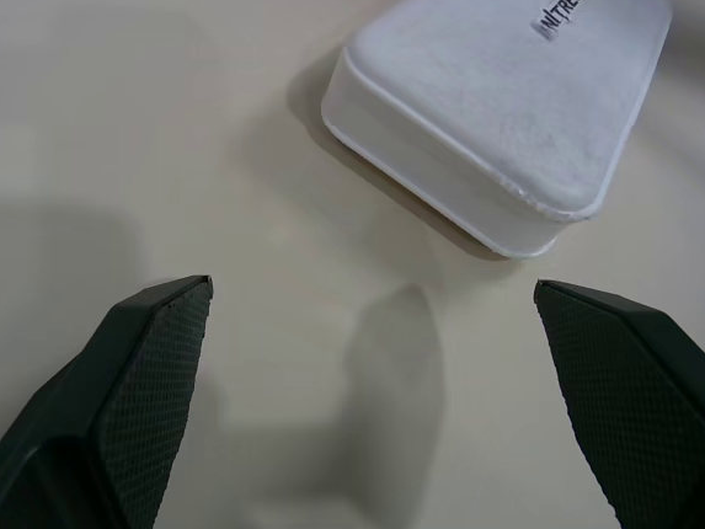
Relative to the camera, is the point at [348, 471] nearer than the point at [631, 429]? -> no
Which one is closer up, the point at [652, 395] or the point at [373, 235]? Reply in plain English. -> Looking at the point at [652, 395] and the point at [373, 235], what sits nearer the lens is the point at [652, 395].
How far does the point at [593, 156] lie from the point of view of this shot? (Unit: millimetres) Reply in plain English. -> The point at [593, 156] appears at a camera distance of 133 millimeters.
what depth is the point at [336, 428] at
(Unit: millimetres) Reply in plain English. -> The z-distance from the camera to the point at [336, 428] is 111 millimeters.
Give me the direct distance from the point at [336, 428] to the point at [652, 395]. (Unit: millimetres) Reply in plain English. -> The vector from the point at [336, 428] to the point at [652, 395] has a length of 66 millimeters.
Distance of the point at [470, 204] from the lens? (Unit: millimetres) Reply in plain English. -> The distance from the camera to the point at [470, 204] comes out to 136 millimeters.
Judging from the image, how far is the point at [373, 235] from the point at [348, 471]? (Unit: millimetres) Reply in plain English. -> The distance of the point at [373, 235] from the point at [348, 471] is about 63 millimeters.
